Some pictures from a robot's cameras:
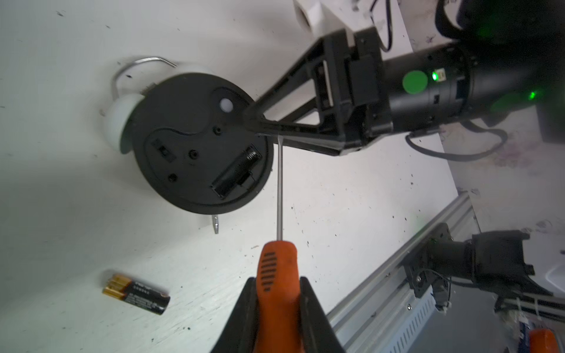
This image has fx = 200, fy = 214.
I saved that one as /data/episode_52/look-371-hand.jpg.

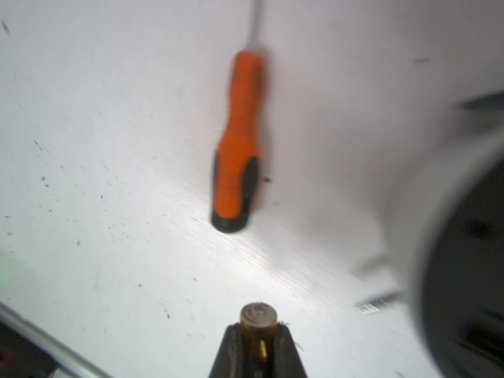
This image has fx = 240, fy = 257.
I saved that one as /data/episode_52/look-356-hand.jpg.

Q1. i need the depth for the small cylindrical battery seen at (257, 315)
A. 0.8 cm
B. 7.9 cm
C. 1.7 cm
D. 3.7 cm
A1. B

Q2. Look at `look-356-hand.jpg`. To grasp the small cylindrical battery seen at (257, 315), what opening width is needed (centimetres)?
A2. 1.1 cm

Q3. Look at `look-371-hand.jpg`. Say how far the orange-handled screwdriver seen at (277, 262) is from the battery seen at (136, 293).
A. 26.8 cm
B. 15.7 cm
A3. B

